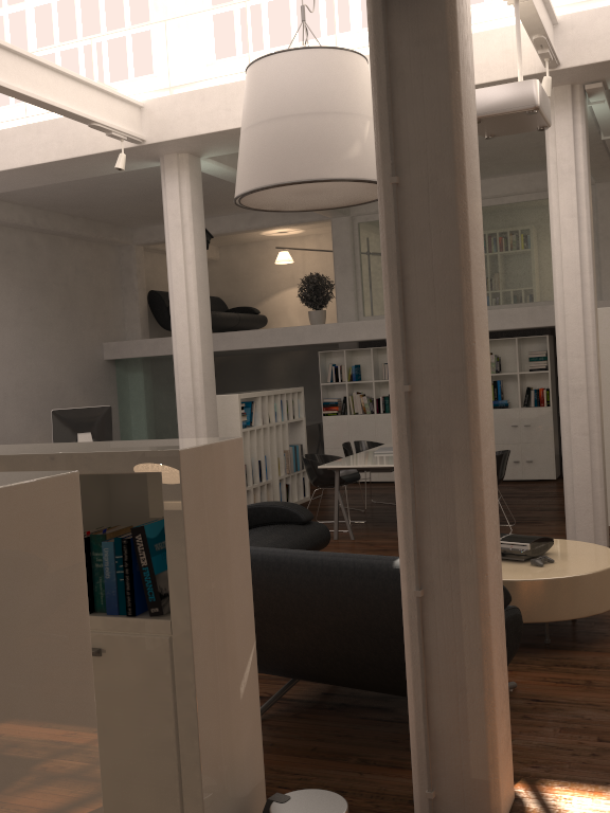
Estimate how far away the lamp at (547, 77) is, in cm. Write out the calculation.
Edge pixels: (546, 58), (546, 95)
Physical size: about 35.3 cm
Size in pixels = 95 - 58 = 37 px
Focal length: about 940 px
Distance = focal length * physical size / size in pixels = 940 * 35.3 / 37 = 896.8 cm
